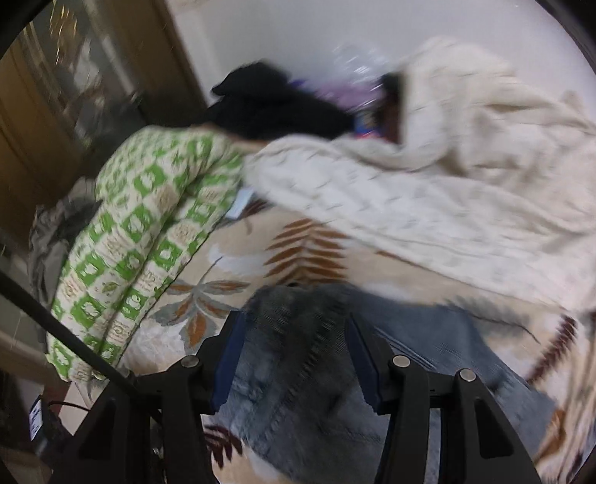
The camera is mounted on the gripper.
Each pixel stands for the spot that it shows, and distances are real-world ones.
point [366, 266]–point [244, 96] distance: 47.9 cm
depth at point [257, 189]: 39.1 cm
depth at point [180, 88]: 76.9 cm
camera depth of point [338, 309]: 22.1 cm
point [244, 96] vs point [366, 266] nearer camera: point [366, 266]
